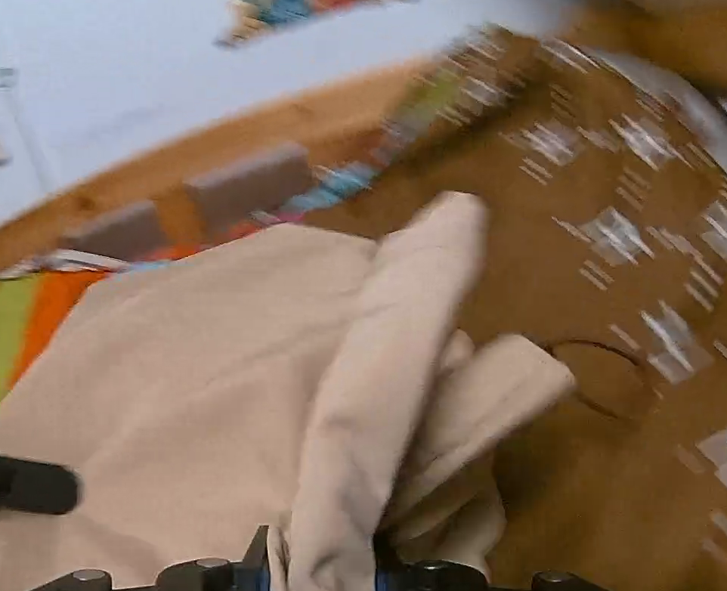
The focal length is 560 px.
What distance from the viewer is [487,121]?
0.432 metres

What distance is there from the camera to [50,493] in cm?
14.1

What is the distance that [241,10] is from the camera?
2.011 feet

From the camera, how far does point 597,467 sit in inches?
7.91

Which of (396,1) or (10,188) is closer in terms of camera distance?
(396,1)

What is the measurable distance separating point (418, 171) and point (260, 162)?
0.215 meters

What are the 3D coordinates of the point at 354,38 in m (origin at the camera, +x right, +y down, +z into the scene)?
(-0.006, -0.308, 0.622)

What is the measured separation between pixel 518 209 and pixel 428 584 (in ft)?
1.001

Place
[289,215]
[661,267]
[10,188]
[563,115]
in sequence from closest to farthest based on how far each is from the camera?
[661,267] < [563,115] < [289,215] < [10,188]

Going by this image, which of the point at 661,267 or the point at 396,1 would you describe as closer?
the point at 661,267

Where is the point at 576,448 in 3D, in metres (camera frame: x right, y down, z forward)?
(0.089, 0.059, 0.214)

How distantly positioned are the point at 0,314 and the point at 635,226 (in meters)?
0.619

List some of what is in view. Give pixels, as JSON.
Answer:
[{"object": "beige trousers", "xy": [194, 403]}]

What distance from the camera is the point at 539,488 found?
0.671ft

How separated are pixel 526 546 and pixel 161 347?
0.146 m

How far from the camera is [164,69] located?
64.2 centimetres

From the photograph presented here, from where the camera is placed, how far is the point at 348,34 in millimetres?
621

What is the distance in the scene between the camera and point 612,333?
260 mm
